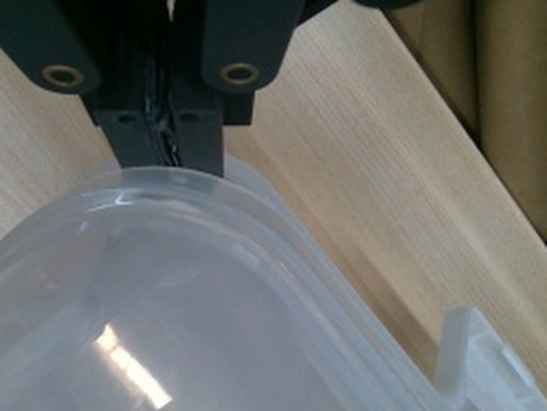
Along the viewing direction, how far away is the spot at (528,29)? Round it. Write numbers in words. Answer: twenty-four centimetres
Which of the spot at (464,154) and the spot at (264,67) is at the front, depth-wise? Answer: the spot at (264,67)
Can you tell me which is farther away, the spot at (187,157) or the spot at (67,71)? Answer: the spot at (187,157)
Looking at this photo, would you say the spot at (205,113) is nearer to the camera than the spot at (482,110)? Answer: yes
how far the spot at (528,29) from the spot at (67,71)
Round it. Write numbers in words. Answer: twenty-four centimetres
